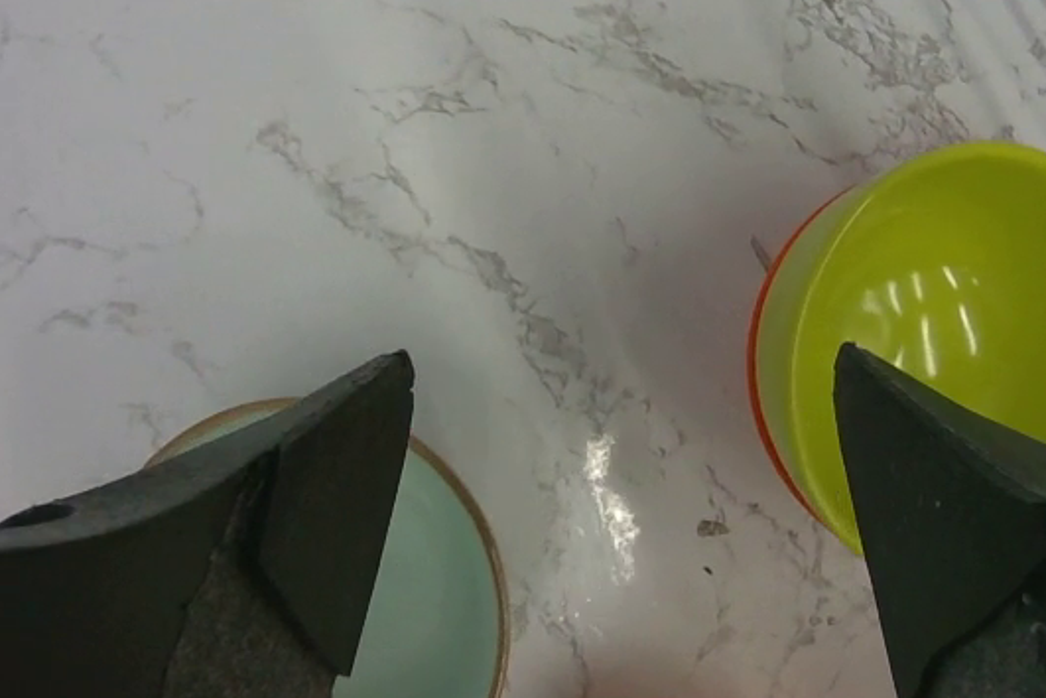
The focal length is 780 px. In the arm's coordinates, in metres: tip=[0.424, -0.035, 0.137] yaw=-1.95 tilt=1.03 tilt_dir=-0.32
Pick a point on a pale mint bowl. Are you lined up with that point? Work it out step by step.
Pale mint bowl: pixel (432, 606)
Spot straight below the gripper: (659, 377)
Error right in the image ≈ -0.075 m
Error up in the image ≈ -0.075 m
Image right, in the arm's axes = (cos(yaw), sin(yaw)) = (cos(-1.95), sin(-1.95)) = (-0.370, -0.929)
Image up, in the arm's axes = (-sin(yaw), cos(yaw)) = (0.929, -0.370)
Move = error right · image right + error up · image up = -0.075 · (-0.370, -0.929) + (-0.075) · (0.929, -0.370) = (-0.042, 0.097) m
Target = tip + move = (0.424, -0.035) + (-0.042, 0.097) = (0.382, 0.062) m
Distance to move = √((-0.042)² + 0.097²) = 0.106 m
Lined up (within 0.02 m)? 0.106 ≥ 0.02, so no
